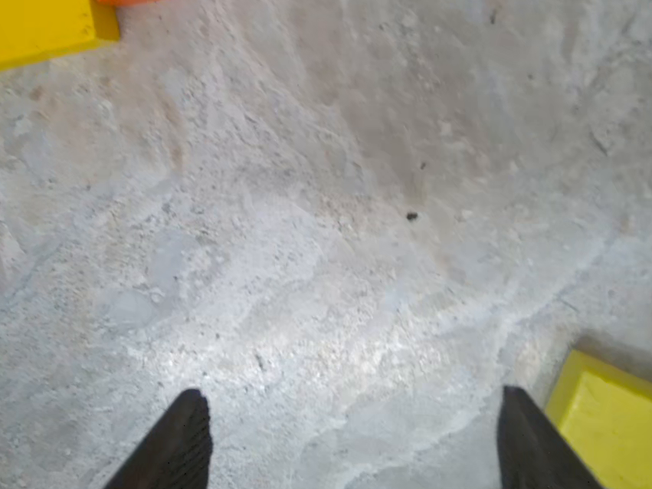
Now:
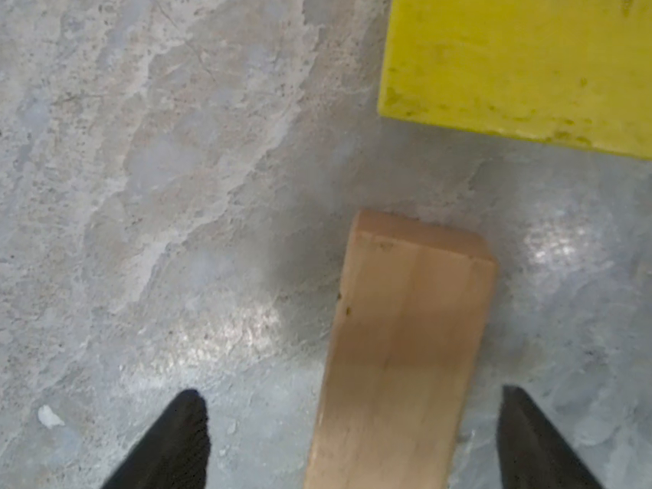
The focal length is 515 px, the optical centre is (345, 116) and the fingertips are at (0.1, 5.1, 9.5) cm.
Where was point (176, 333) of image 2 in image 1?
out of view
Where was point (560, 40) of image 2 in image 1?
out of view
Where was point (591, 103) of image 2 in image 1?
out of view
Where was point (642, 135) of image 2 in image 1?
out of view
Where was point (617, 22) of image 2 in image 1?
out of view
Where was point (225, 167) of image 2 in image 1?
[417, 434]
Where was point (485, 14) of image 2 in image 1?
[629, 423]
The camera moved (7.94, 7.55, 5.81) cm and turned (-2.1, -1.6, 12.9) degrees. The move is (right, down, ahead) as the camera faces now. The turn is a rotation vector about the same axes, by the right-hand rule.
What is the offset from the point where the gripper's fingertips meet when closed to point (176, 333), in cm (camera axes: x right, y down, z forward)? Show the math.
In image 1: out of view, so can't triangulate
Depth by eye ≈ 13.0 cm
Right of the camera ≈ -4.2 cm
Down from the camera ≈ 5.1 cm
Offset = (right, down, depth) - fingertips = (-4.2, 5.1, 13.0) - (0.1, 5.1, 9.5) = (-4.3, 0.0, 3.5) cm
Between the fingers? no
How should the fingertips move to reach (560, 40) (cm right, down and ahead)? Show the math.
In image 1: out of view, so can't triangulate
Depth by eye ≈ 9.4 cm
Right of the camera = (x - centre x) * depth / focal length = (560 - 345) * 9.4 / 515 = 3.9 cm
Down from the camera = (y - centre y) * depth / focal length = (40 - 116) * 9.4 / 515 = -1.4 cm
Offset = (right, down, depth) - fingertips = (3.9, -1.4, 9.4) - (0.1, 5.1, 9.5) = (3.8, -6.5, -0.1) cm
Between the fingers? no
